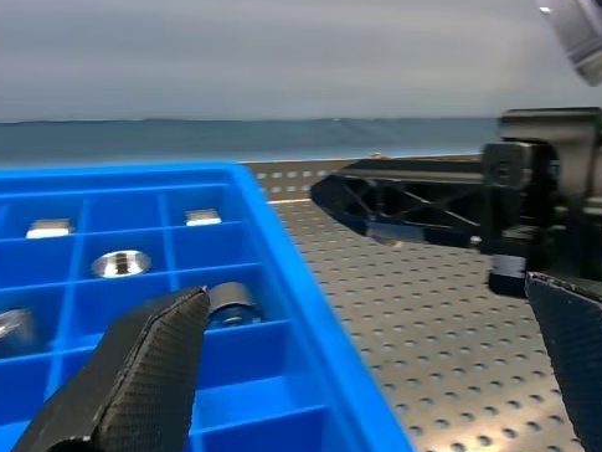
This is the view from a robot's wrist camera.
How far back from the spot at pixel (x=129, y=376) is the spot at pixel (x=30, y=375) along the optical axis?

13.7 cm.

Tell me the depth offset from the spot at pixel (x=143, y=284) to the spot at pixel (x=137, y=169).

8.9 cm.

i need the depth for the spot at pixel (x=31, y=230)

30.3 cm.

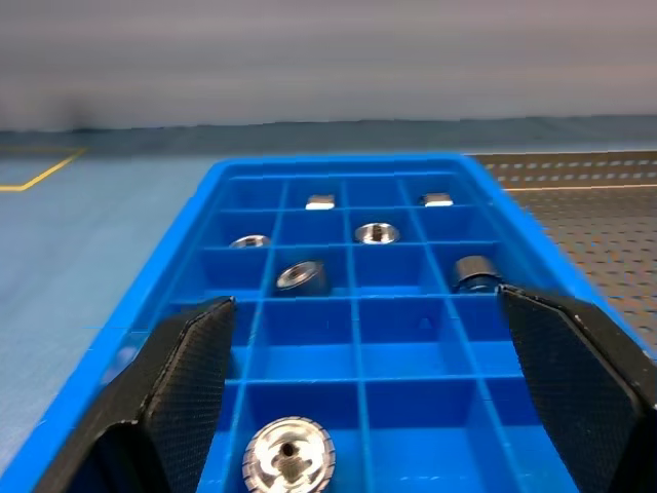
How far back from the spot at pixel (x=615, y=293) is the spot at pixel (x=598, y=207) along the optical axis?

11.6 cm.

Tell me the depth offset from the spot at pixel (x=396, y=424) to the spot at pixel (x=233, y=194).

16.1 cm.

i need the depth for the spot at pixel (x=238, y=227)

31.3 cm.

